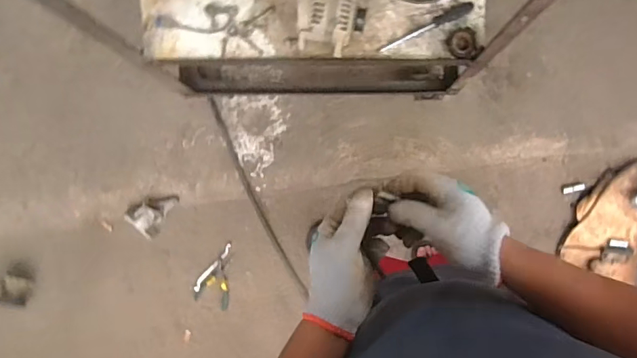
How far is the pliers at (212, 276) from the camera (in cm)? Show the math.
Edge pixels: (227, 242), (224, 310)
True span across the line of sight: about 21.8 cm
Span in the image = sqrt((227 - 224)^2 + (310 - 242)^2) = 68 px
Focal length: about 460 px
Depth = focal length * true span / span in the image = 460 * 21.8 / 68 = 147.5 cm
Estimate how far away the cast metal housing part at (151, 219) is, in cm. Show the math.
Edge pixels: (175, 194), (145, 238)
True span across the line of sight: about 16.4 cm
Span in the image = sqrt((175 - 145)^2 + (238 - 194)^2) = 53 px
Depth = focal length * true span / span in the image = 460 * 16.4 / 53 = 142.3 cm
